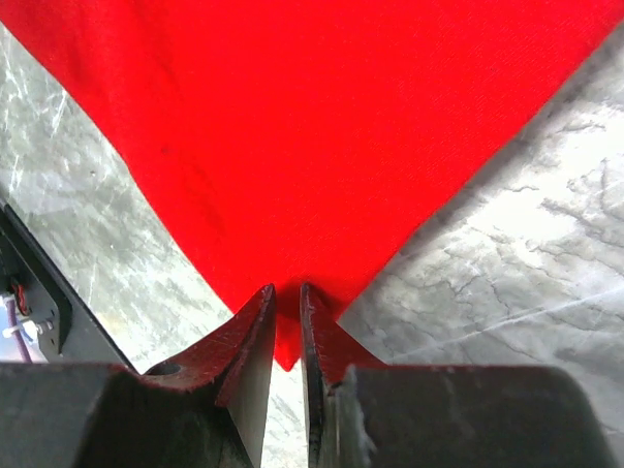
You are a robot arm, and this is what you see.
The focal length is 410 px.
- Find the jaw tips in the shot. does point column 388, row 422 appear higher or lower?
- Lower.
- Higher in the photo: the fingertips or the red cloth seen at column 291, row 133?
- The red cloth seen at column 291, row 133.
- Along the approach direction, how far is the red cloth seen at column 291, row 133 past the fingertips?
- 29 millimetres.
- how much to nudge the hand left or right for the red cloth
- 2 millimetres right.
